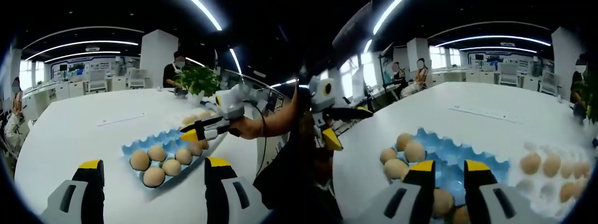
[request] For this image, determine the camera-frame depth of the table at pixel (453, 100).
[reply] about 52 centimetres
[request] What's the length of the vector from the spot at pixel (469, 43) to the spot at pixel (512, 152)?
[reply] about 711 centimetres
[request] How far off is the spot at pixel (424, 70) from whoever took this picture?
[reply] about 198 centimetres
